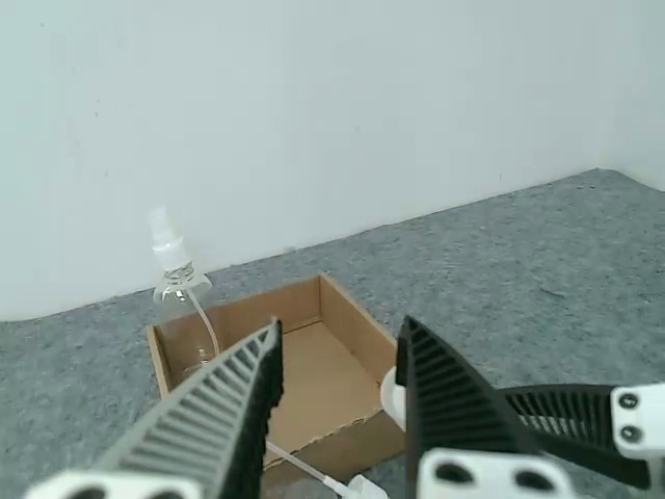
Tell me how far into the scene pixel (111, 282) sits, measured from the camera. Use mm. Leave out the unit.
484
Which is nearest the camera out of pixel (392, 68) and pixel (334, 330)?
pixel (334, 330)
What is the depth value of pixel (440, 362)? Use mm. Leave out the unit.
104
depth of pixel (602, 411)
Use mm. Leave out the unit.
143
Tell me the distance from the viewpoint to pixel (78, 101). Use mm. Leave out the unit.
405
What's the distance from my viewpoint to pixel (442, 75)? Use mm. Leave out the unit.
553
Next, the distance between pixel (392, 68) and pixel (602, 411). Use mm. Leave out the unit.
456
